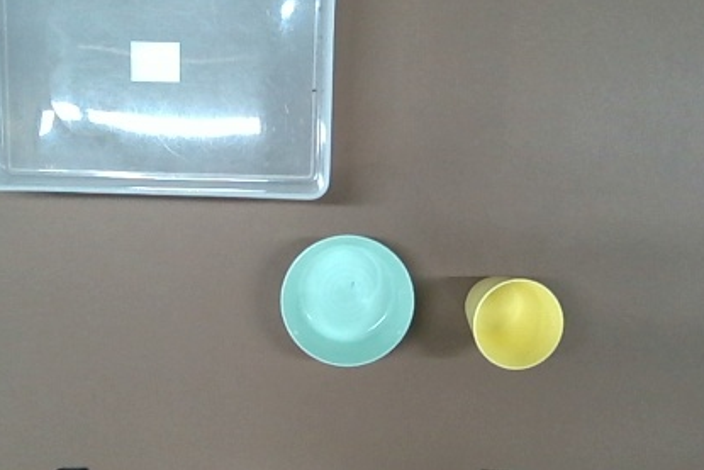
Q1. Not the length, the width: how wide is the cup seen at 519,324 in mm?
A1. About 83 mm, judging by the image.

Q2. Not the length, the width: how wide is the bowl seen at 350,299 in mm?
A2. About 125 mm, judging by the image.

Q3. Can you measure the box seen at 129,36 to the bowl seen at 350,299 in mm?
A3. It's about 318 mm.

